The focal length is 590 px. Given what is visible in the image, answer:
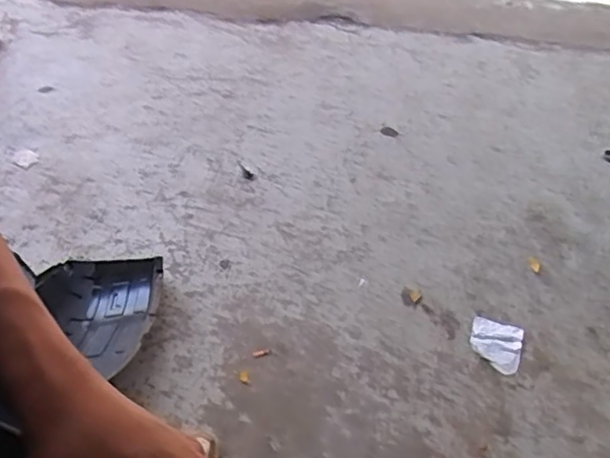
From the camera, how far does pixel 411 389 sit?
152.4 centimetres

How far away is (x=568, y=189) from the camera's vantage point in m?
2.056

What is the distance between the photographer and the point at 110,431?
271mm

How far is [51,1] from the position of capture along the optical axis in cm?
255.0

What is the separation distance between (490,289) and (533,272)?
0.631 feet

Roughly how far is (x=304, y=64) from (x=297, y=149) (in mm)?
507

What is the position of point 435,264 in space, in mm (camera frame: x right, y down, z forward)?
(391, 106, 1787)

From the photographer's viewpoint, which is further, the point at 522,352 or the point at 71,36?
the point at 71,36

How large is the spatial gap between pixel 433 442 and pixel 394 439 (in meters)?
0.095

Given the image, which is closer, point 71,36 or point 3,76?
point 3,76

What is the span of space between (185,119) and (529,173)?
1233 mm

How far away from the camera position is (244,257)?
1.741 metres

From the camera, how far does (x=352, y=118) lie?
2.209m

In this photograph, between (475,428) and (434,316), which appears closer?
(475,428)

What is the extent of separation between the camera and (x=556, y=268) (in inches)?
73.28

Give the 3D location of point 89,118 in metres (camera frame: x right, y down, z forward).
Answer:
(-0.773, -0.396, 2.076)

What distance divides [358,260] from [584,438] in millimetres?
740

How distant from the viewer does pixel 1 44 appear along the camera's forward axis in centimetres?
226.6

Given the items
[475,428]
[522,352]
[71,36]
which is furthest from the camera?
[71,36]

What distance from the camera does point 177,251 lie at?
173.2cm

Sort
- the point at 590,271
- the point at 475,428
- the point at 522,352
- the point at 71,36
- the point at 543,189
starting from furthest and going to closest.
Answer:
the point at 71,36, the point at 543,189, the point at 590,271, the point at 522,352, the point at 475,428

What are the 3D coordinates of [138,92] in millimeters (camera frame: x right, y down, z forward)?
(-612, -501, 2134)

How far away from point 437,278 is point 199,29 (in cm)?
148.2
